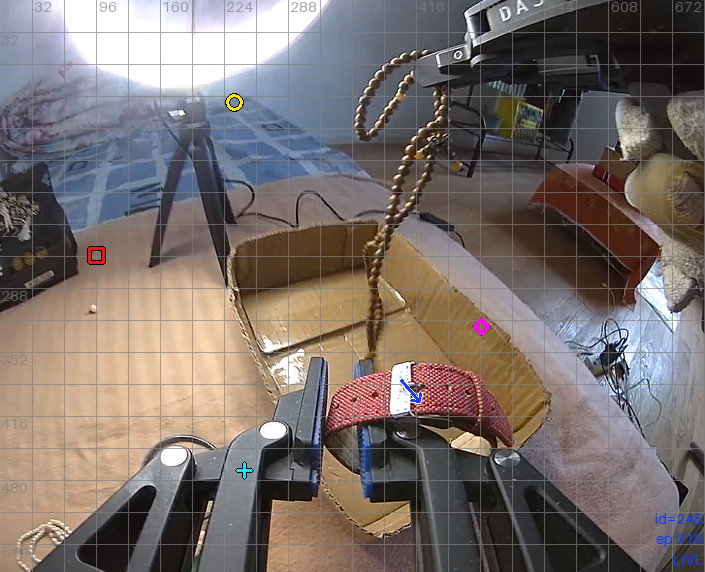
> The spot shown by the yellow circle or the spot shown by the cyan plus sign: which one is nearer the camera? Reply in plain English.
Going with the spot shown by the cyan plus sign.
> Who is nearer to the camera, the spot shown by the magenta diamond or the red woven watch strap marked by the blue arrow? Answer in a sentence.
That's the red woven watch strap marked by the blue arrow.
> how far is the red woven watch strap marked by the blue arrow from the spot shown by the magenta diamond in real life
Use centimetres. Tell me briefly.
About 19.6 cm.
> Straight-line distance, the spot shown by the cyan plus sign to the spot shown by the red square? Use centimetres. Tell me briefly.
Best guess: 41.6 cm.
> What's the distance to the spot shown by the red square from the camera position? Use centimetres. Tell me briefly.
Roughly 32.2 cm.
